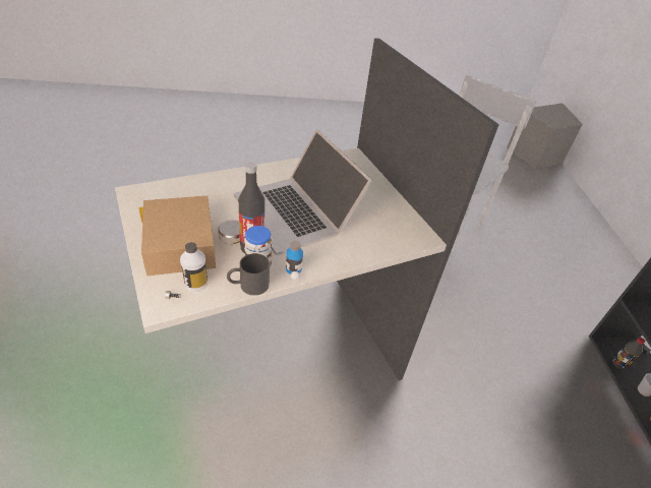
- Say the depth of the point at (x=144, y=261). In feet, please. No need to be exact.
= 4
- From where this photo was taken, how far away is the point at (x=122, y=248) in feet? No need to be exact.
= 8
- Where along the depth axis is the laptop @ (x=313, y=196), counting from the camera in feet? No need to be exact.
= 5
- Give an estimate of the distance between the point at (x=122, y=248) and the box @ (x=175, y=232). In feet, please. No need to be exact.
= 5
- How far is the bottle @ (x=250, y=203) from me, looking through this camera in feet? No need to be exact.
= 4
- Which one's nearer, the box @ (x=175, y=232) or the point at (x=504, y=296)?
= box @ (x=175, y=232)
